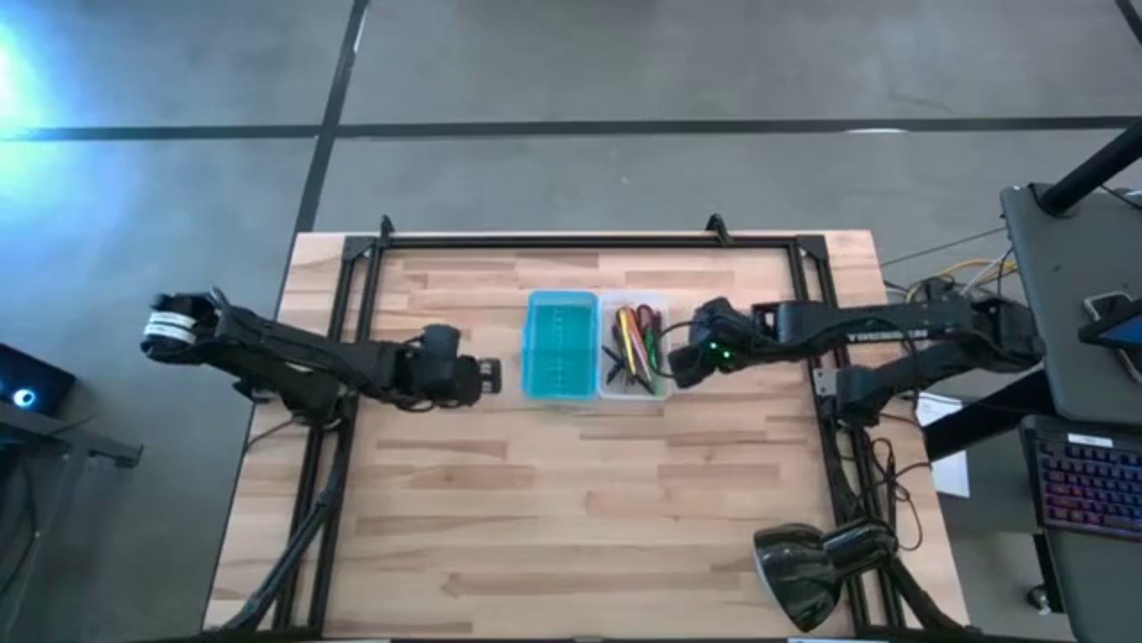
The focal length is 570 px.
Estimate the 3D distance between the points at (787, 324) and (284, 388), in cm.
73.1
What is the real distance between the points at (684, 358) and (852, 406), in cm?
28.2
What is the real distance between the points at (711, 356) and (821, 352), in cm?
18.7
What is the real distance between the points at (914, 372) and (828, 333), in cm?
18.7
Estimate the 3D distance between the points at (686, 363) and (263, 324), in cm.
59.2
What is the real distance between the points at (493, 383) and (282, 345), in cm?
30.9
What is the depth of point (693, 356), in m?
0.889
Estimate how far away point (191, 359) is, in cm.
69.0
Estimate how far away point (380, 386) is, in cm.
76.0
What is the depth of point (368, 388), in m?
0.764
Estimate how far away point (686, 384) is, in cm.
88.3
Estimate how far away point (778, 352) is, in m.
0.758
